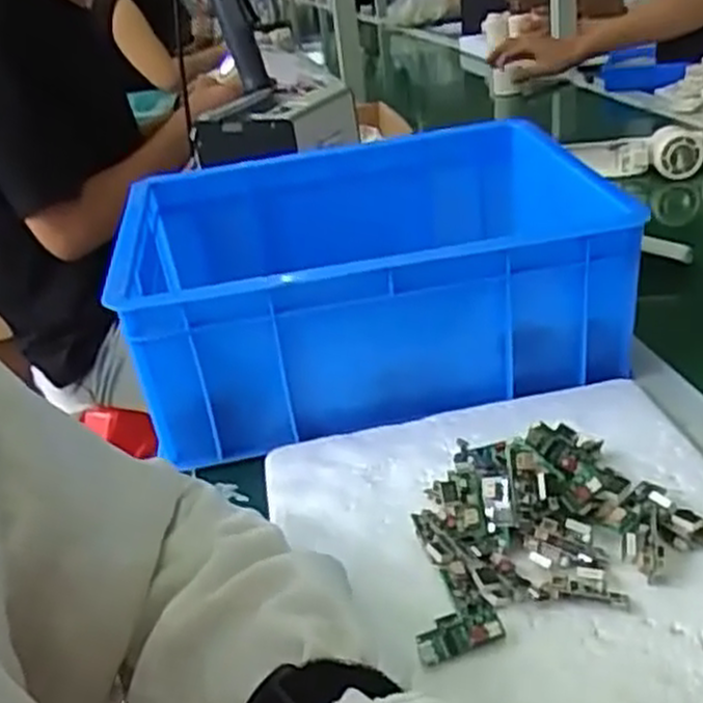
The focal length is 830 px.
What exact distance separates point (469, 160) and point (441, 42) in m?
1.90

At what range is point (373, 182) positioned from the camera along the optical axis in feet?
2.33

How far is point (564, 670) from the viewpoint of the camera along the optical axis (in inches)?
13.33

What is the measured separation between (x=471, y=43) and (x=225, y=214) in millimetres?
1572

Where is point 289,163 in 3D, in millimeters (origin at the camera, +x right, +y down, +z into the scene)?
(-52, -157, 708)

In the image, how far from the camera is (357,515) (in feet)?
1.51

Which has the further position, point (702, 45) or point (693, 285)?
point (702, 45)

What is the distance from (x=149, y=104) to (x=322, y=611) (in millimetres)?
2058

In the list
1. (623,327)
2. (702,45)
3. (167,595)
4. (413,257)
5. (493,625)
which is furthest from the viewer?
(702,45)

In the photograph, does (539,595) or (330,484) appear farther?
(330,484)

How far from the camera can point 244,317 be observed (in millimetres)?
496

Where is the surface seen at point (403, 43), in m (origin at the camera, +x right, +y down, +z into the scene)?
(0.164, -0.960, 2.631)

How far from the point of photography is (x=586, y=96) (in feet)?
5.09

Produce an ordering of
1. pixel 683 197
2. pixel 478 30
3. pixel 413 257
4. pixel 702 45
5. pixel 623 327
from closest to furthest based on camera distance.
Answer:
pixel 413 257
pixel 623 327
pixel 683 197
pixel 702 45
pixel 478 30

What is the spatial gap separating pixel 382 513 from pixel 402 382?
11.7cm

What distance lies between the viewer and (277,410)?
0.54 metres

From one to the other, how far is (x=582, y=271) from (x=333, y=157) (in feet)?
0.93

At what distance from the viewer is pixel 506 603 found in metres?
0.37

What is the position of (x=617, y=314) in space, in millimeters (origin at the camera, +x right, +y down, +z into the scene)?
(173, -24, 533)

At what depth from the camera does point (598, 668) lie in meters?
0.34

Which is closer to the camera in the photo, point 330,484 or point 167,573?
point 167,573

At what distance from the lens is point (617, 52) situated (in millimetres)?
1454

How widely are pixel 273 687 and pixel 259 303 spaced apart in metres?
0.26
